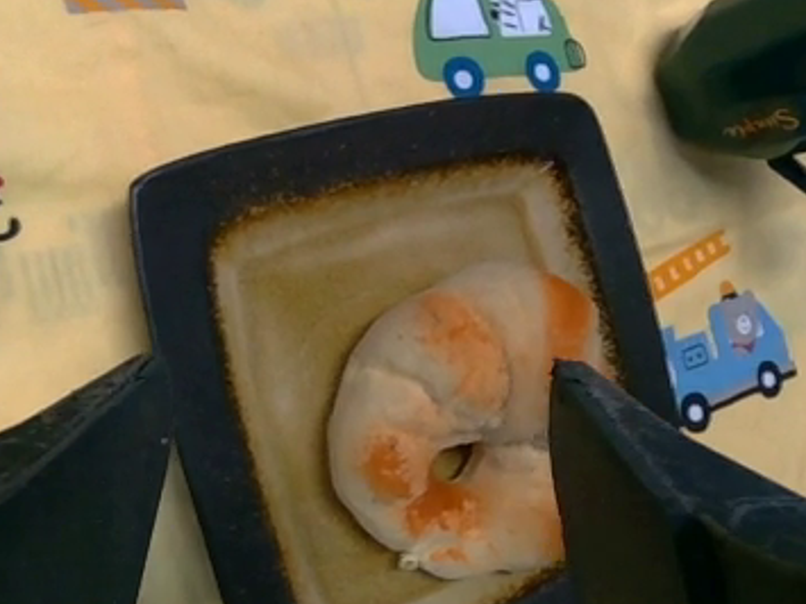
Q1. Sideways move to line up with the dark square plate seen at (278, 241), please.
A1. left 1.2 inches

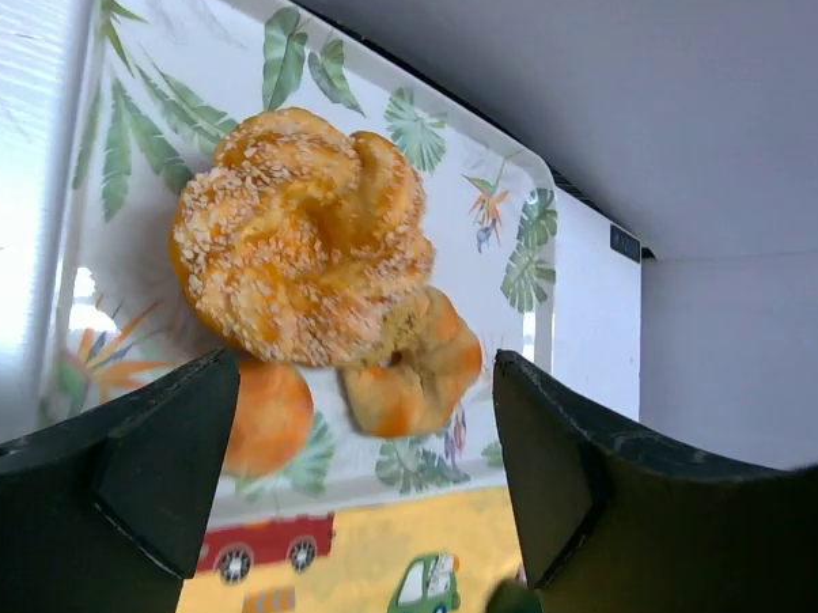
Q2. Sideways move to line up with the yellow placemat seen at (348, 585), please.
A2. left 0.7 inches

